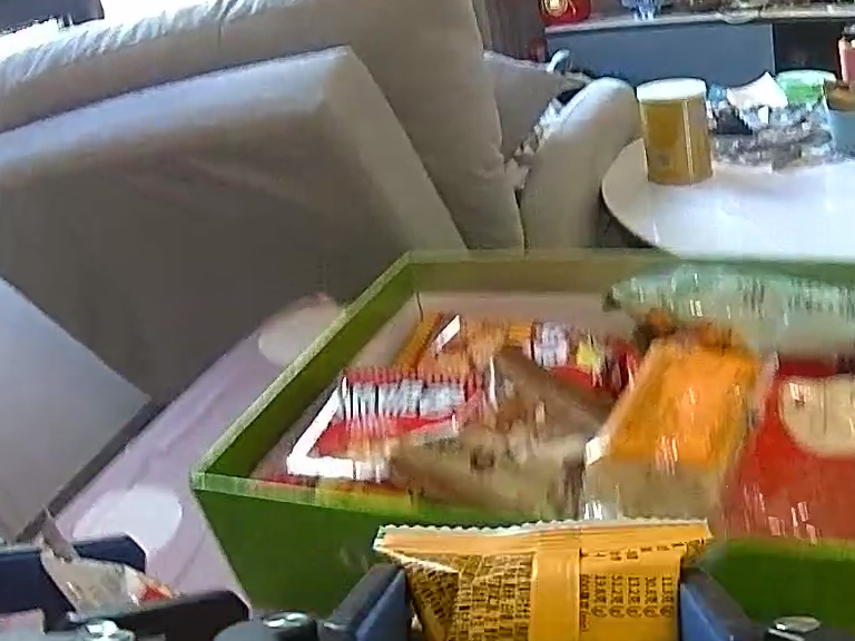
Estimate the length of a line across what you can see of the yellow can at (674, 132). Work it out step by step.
Physical size: about 13.2 cm
Endpoints: (671, 80), (679, 185)
Apparent size = sqrt((679 - 671)^2 + (185 - 80)^2) = 105 px
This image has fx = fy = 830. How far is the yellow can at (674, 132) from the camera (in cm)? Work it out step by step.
Distance = focal length * physical size / apparent size = 830 * 13.2 / 105 = 104.3 cm
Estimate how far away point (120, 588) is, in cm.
16.8
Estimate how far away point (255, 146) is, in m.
0.572
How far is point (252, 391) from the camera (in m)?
0.509
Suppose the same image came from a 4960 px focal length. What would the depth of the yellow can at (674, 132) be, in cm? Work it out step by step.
Distance = focal length * physical size / apparent size = 4960 * 13.2 / 105 = 623.5 cm
